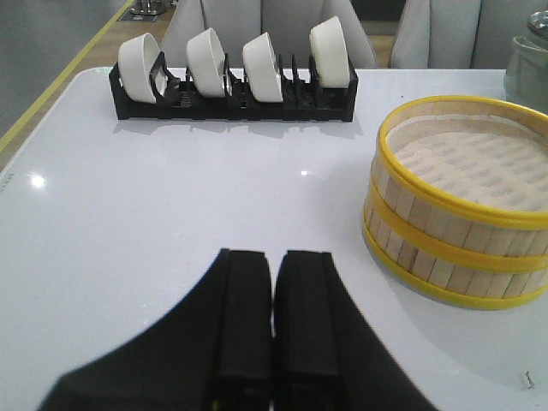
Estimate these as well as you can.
depth at point (465, 161) (inches) = 18.6
line length point (524, 207) to point (348, 62) (inches) = 16.2
point (241, 226) camera range (inches) = 20.4
